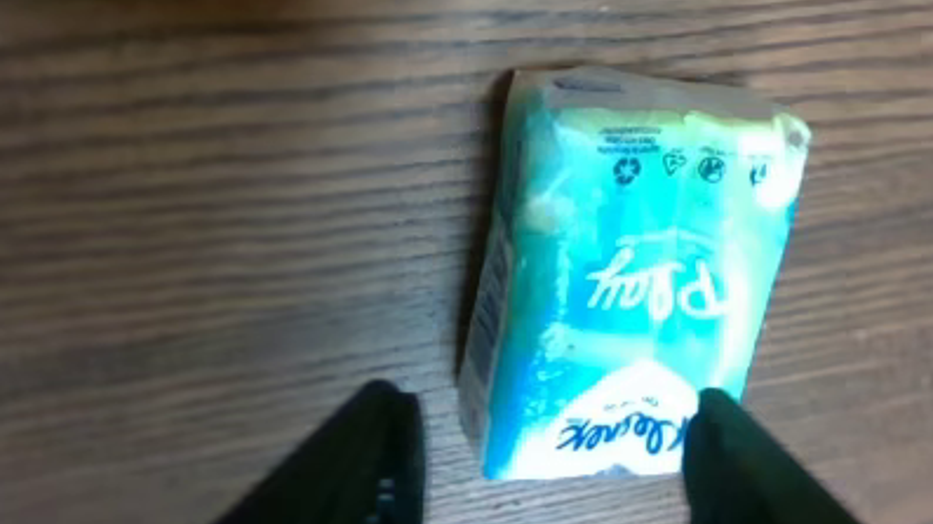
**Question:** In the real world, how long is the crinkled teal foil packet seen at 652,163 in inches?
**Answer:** About 3.0in.

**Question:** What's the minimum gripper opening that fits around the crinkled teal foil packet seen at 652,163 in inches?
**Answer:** About 2.0in.

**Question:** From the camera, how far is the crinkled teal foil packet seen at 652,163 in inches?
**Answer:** About 4.9in.

